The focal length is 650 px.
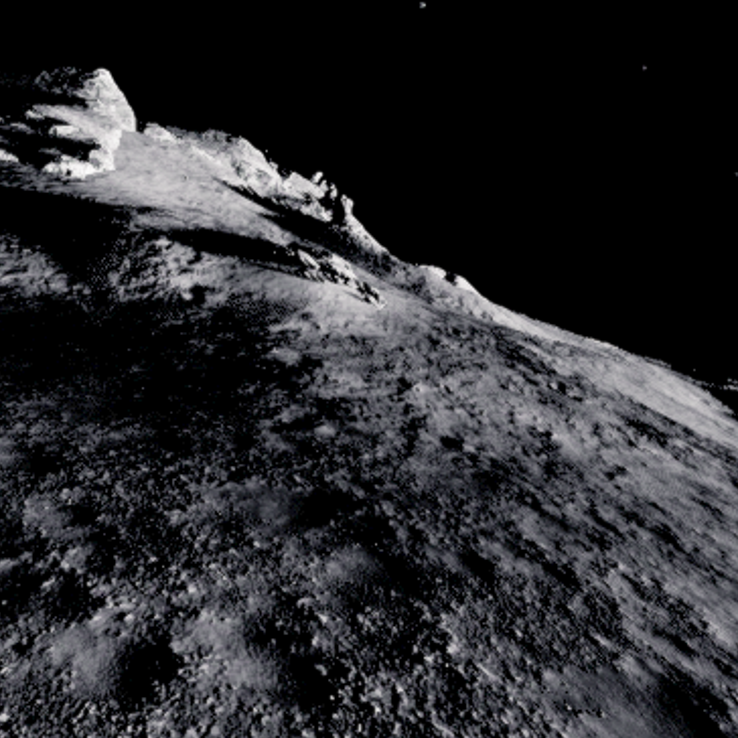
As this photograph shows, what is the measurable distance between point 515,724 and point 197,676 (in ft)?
7.08

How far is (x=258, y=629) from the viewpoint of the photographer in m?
4.88

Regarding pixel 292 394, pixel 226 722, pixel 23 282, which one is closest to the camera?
pixel 226 722

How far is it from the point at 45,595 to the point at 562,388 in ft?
79.9

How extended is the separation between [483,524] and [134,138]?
70056mm

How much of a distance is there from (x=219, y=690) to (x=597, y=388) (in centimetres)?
2868

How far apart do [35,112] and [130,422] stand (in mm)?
58129

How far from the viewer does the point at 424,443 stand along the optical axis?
42.4 ft

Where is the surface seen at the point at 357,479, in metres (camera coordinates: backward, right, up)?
(-9.40, -0.16, -1.56)

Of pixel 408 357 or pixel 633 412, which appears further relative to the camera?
pixel 633 412

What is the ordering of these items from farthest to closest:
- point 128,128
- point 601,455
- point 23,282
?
point 128,128, point 23,282, point 601,455

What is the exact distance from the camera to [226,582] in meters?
5.45

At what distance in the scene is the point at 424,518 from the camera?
8.43 metres

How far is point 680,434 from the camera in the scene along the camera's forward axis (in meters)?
25.3

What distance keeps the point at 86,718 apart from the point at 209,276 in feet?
79.0

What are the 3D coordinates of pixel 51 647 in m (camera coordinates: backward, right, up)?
(-4.05, -1.94, -1.70)

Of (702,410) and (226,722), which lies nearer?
(226,722)

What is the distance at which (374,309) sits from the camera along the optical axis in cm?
3100

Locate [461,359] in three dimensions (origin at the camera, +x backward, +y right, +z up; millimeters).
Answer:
(-25772, 3641, 409)

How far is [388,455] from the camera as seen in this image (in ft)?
36.9

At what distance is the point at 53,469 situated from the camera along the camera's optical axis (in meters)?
6.93

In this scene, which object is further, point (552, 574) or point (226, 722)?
point (552, 574)

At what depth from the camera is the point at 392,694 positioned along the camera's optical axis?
14.8 ft
